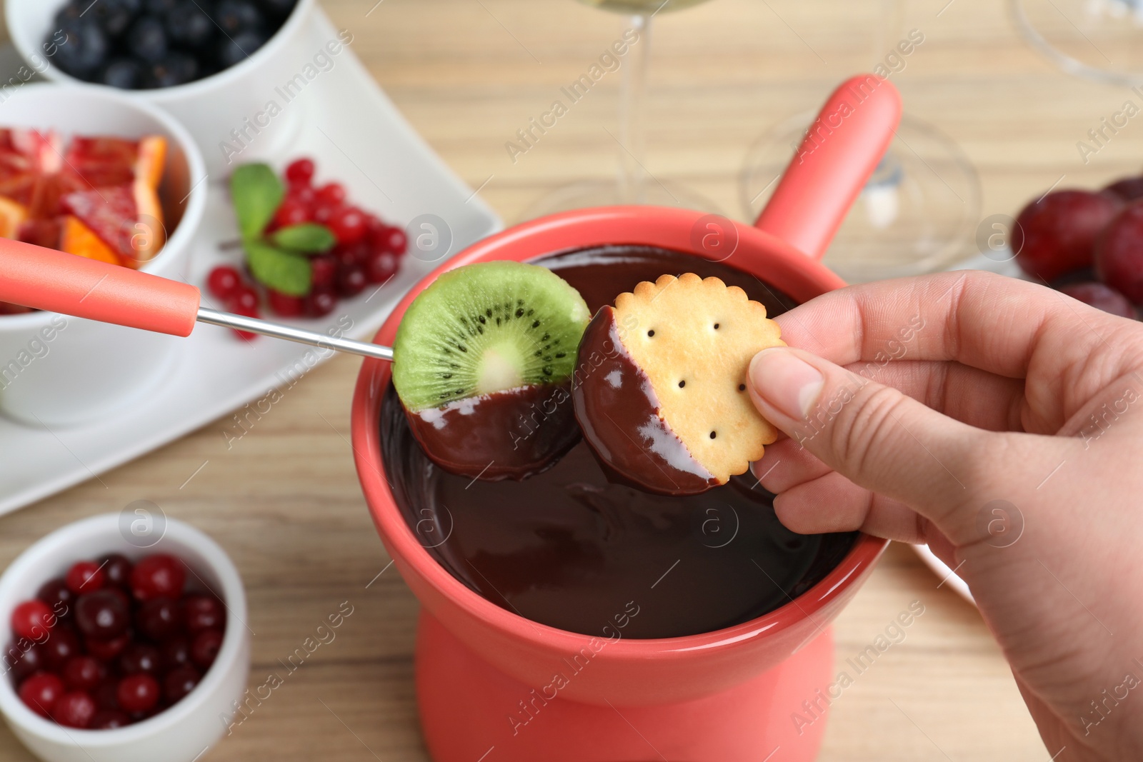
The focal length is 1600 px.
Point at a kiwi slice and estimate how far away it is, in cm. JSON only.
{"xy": [487, 333], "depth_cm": 37.1}
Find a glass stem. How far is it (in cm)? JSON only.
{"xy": [634, 116], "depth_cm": 53.7}
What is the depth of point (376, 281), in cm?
51.2
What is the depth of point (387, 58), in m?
0.594
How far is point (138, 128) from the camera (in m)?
0.511
